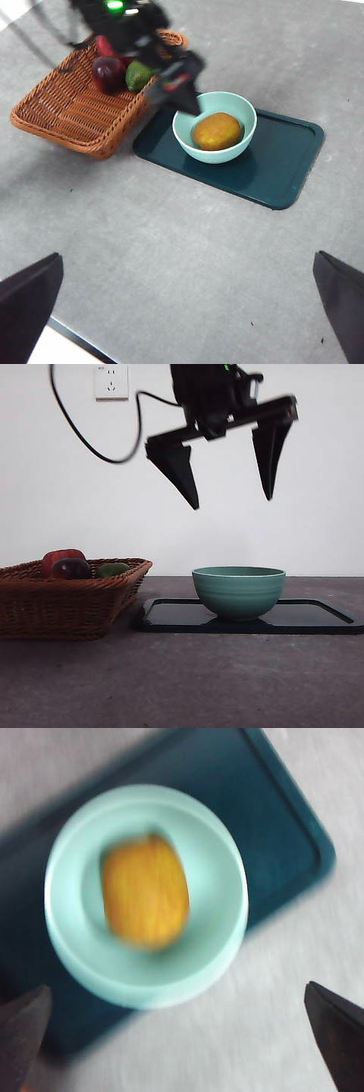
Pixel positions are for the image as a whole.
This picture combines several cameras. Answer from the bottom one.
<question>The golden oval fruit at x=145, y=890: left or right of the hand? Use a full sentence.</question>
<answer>With the gripper as reference, the golden oval fruit at x=145, y=890 sits to the left.</answer>
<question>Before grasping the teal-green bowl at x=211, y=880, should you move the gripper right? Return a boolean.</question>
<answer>true</answer>
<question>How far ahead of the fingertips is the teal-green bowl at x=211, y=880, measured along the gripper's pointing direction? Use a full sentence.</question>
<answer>Projected onto the approach axis, the distance from the fingertips to the teal-green bowl at x=211, y=880 comes to 5.3 in.</answer>
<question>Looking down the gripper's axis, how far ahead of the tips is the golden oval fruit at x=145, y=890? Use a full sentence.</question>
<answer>Along where the gripper points, the separation between its tips and the golden oval fruit at x=145, y=890 is 4.3 in.</answer>
